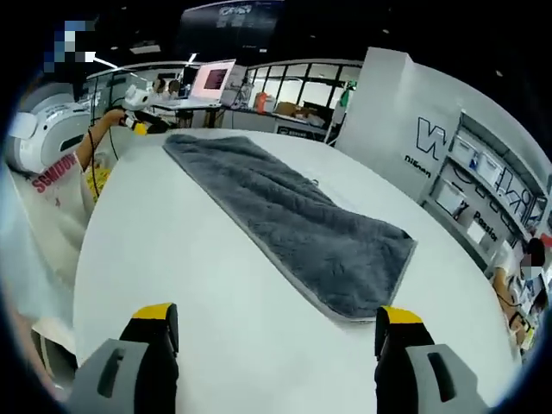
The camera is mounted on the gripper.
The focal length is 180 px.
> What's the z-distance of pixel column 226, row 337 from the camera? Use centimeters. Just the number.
14.2
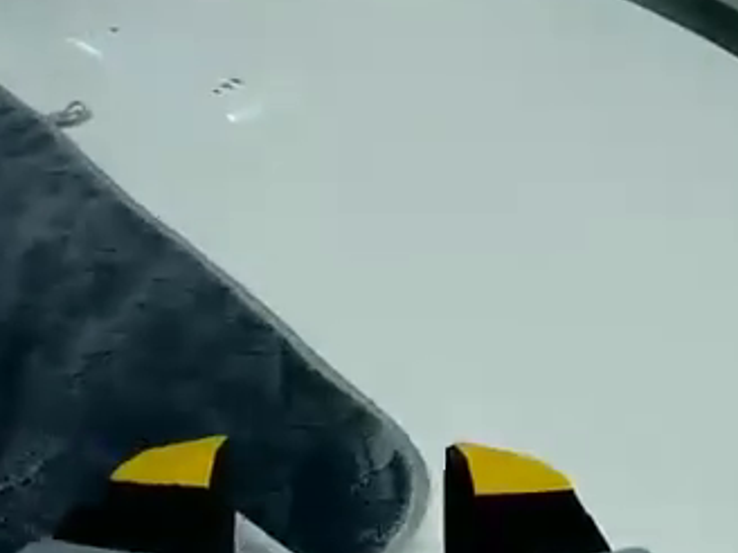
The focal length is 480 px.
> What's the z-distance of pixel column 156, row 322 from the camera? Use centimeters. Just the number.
19.3
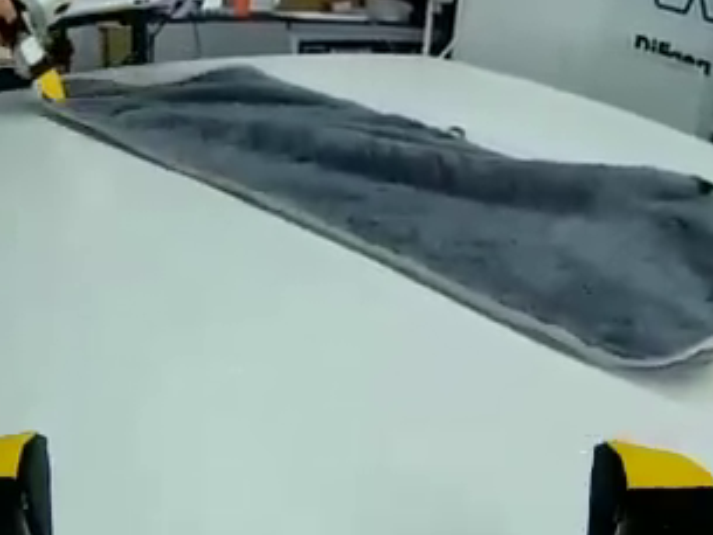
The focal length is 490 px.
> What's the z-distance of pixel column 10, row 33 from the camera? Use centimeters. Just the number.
45.1
